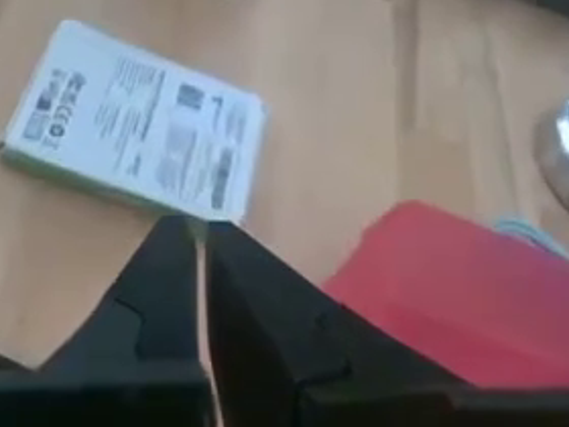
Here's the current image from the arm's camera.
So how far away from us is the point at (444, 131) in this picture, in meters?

The depth is 0.429 m.

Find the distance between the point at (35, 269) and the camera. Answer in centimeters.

Maybe 27.3 cm.

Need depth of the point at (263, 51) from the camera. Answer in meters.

0.393 m, roughly.

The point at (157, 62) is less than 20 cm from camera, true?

nope

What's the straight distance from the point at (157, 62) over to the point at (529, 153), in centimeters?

Best guess: 24.9 cm.

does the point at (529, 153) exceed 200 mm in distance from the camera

yep

